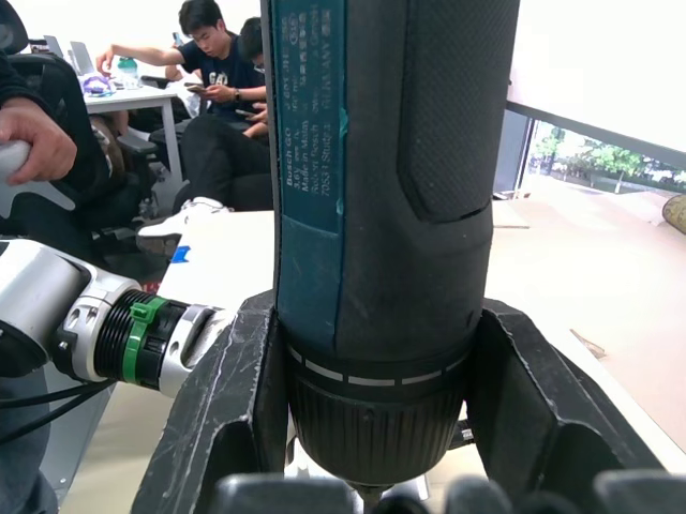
Input: Tell me the distance from the viewpoint to the point at column 416, row 361.
Output: Looks like 70 mm.
Input: What's nearer the camera in this picture, the point at column 631, row 129 or the point at column 376, row 479?
Output: I'd say the point at column 376, row 479.
Input: Tell me the distance between the point at column 647, row 481 and the point at column 376, row 479.
Output: About 49 mm.
Input: Please compute the straight-line distance between the point at column 357, row 220 and the point at column 416, row 361.
Output: Just about 27 mm.
